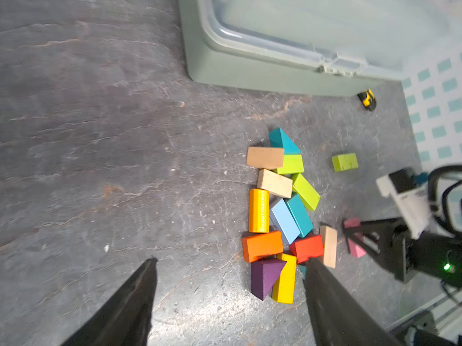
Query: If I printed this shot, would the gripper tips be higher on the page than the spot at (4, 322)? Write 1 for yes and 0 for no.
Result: 1.
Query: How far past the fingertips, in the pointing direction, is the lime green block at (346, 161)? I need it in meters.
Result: 0.308 meters.
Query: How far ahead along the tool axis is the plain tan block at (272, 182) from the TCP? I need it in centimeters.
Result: 21.0 centimeters.
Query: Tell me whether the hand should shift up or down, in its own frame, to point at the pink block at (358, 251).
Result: Down.
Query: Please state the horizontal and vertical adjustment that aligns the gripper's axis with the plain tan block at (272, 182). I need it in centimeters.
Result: 6.6 centimeters right, 9.4 centimeters down.
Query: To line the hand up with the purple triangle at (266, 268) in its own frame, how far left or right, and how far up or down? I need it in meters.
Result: 0.047 meters right, 0.160 meters down.
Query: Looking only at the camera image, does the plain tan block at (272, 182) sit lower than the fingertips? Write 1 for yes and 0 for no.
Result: 0.
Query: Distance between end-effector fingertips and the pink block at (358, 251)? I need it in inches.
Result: 15.5 inches.
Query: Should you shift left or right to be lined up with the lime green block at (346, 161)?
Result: Right.
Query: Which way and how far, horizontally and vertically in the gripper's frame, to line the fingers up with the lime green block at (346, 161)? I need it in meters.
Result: 0.235 meters right, 0.109 meters down.
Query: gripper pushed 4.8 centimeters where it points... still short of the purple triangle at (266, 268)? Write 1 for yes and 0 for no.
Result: 1
